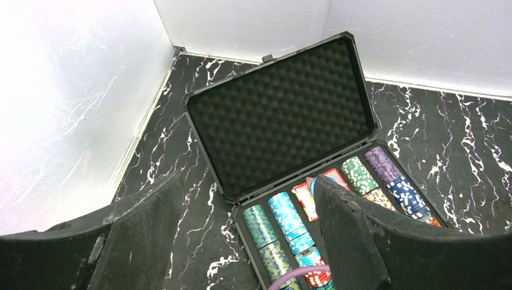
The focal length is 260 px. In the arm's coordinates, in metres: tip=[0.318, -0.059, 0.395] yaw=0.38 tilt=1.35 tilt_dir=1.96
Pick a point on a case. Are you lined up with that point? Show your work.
Case: at (281, 120)
Where the gripper would land if it went straight down: (257, 246)
Gap right in the picture: about 0.049 m
Gap up in the picture: about 0.216 m
Picture right, in the arm's axes = (cos(yaw), sin(yaw)) = (cos(0.38), sin(0.38)) = (0.929, 0.371)
Picture up, in the arm's axes = (-sin(yaw), cos(yaw)) = (-0.371, 0.929)
Move = gap right * picture right + gap up * picture up = 0.049 * (0.929, 0.371) + 0.216 * (-0.371, 0.929) = (-0.035, 0.219) m
Target = tip + move = (0.318, -0.059) + (-0.035, 0.219) = (0.283, 0.160) m
Length of the move = sqrt((-0.035)^2 + 0.219^2) = 0.222 m
Lined up (within 0.02 m)? 0.222 >= 0.02, so no
